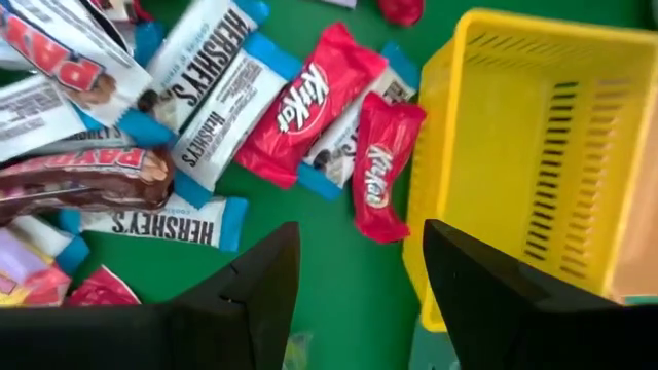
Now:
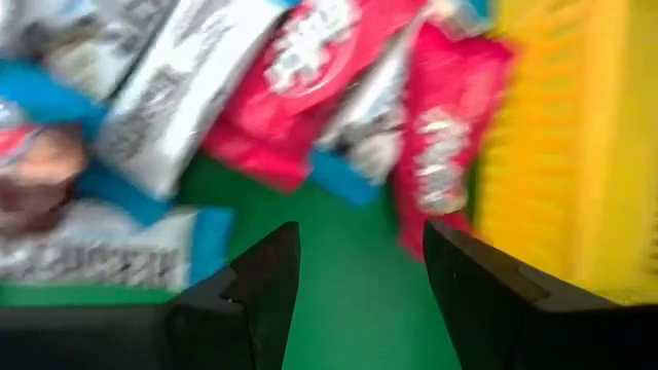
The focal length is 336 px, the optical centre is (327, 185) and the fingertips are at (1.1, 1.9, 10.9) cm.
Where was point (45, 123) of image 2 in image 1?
[145, 146]
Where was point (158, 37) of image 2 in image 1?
[209, 97]
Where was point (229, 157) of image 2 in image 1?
[251, 167]
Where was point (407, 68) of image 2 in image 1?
[358, 119]
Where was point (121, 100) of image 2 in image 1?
[187, 132]
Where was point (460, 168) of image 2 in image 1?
[389, 180]
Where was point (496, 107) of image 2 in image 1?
[411, 145]
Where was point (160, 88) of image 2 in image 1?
[211, 126]
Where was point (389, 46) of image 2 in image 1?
[349, 105]
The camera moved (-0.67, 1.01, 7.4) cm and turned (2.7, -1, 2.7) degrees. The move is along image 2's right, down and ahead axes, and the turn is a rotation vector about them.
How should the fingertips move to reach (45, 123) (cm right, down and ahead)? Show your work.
In image 1: (145, 146)
Lens distortion: small
Corrected for the turn = (145, 146) rotated by (-2.7, 1, -2.7) degrees = (152, 171)
Parallax in x = 152 − 45 = 107 px
Pixels from centre = 152 − 327 = -175 px
Depth = (focal length × move right − pixels from centre × move ahead) / parallax = (336 × (-0.67) − (-175) × 7.4) / 107 = (-225.12 − (-1295)) / 107 = 1069.88 / 107 = 10.0 cm
Right of the camera = (x − centre x) × depth / focal length = (45 − 327) × 10.0 / 336 = -8.4 cm
Down from the camera = (y − centre y) × depth / focal length = (123 − 185) × 10.0 / 336 = -1.8 cm
From the fingertips = (right, down, depth) − fingertips = (-8.4, -1.8, 10.0) − (1.1, 1.9, 10.9) = (-9.5, -3.7, -0.9) cm
Would the fingertips close on that exact spot? no
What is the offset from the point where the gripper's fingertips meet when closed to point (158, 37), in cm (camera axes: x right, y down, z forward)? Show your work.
In image 1: (209, 97)
Lens distortion: small
Corrected for the turn = (209, 97) rotated by (-2.7, 1, -2.7) degrees = (213, 120)
Parallax in y = 120 − 37 = 83 px
Pixels from centre = 120 − 185 = -65 px
Depth = (focal length × move down − pixels from centre × move ahead) / parallax = (336 × 1.01 − (-65) × 7.4) / 83 = (339.36 − (-481)) / 83 = 820.36 / 83 = 9.9 cm
Right of the camera = (x − centre x) × depth / focal length = (158 − 327) × 9.9 / 336 = -5.0 cm
Down from the camera = (y − centre y) × depth / focal length = (37 − 185) × 9.9 / 336 = -4.4 cm
From the fingertips = (right, down, depth) − fingertips = (-5.0, -4.4, 9.9) − (1.1, 1.9, 10.9) = (-6.1, -6.3, -1.0) cm
Would the fingertips close on that exact spot? no
